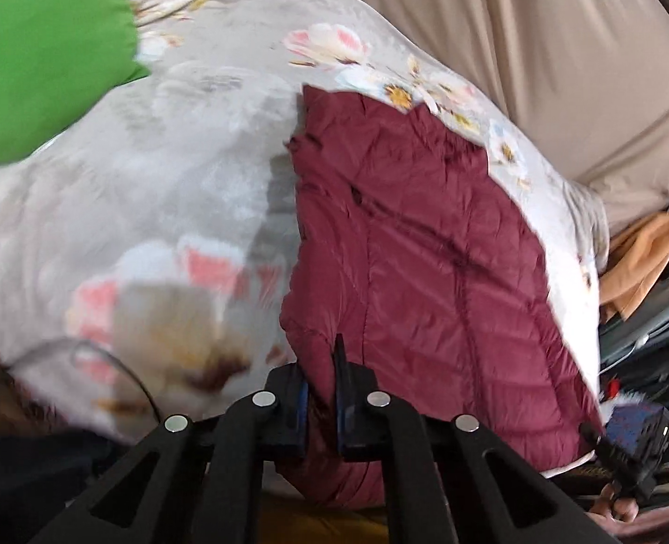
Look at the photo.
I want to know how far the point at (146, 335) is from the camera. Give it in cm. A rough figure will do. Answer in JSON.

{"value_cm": 20}

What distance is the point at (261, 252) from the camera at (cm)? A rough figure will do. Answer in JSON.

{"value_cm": 28}

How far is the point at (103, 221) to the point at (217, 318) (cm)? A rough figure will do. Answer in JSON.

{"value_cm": 16}

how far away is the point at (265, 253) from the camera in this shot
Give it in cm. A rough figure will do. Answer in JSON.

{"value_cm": 29}

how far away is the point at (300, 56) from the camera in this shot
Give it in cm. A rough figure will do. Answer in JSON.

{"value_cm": 45}

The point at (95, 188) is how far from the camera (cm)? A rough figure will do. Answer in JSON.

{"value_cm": 21}

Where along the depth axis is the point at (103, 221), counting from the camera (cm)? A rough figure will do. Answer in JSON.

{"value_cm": 21}

